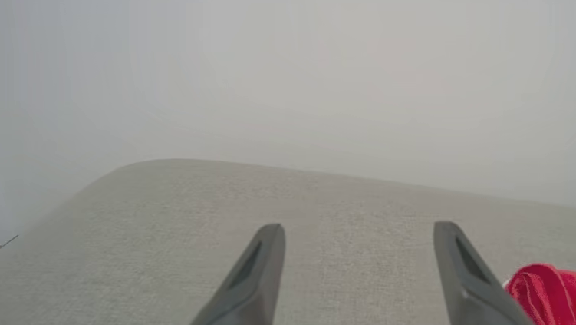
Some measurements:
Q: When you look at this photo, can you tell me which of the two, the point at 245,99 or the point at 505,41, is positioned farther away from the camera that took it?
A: The point at 245,99
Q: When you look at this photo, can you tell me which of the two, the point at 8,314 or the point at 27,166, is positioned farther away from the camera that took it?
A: The point at 27,166
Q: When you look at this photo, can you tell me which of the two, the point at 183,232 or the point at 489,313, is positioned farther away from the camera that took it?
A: The point at 183,232
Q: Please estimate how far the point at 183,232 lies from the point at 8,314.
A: Around 14.1 cm
